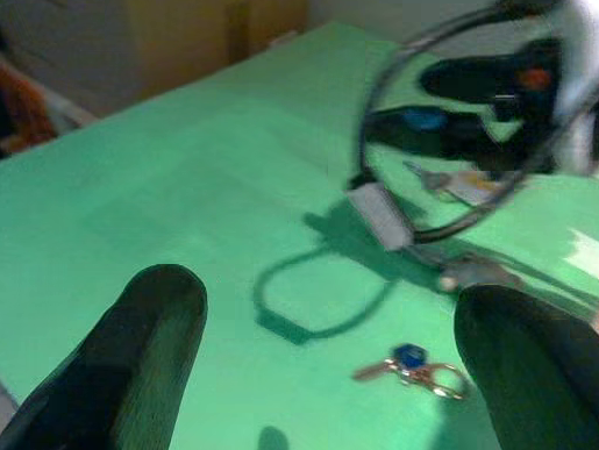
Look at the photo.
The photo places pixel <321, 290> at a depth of 316 mm.
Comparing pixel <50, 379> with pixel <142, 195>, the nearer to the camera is pixel <50, 379>.
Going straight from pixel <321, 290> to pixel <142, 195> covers 169 mm.
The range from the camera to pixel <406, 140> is 266 mm.
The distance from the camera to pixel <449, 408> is 256 mm.
